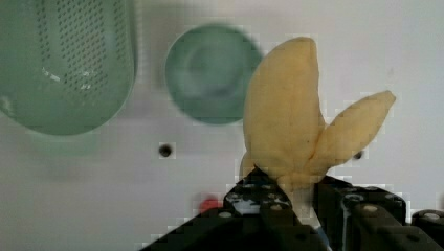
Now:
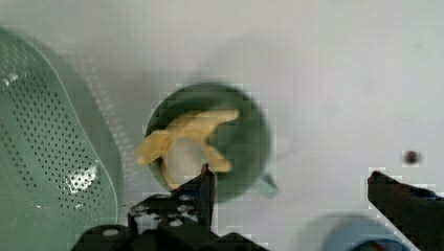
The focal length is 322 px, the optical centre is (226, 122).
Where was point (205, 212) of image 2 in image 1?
on the gripper
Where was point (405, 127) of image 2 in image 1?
hidden
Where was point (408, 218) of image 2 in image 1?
on the gripper
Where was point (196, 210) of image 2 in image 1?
on the gripper
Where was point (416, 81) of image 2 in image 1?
[382, 178]
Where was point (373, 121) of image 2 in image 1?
hidden
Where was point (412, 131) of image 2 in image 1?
hidden
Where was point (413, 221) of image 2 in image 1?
on the gripper
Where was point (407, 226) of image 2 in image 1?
on the gripper
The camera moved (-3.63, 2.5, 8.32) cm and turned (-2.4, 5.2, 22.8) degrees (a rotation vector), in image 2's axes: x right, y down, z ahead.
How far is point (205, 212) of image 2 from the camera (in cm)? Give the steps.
Match in image 1: it moves with the camera, so can't triangulate
Depth ≈ 11.5 cm
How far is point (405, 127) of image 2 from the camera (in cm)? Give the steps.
Match in image 1: hidden, so can't triangulate
Depth ≈ 35.7 cm
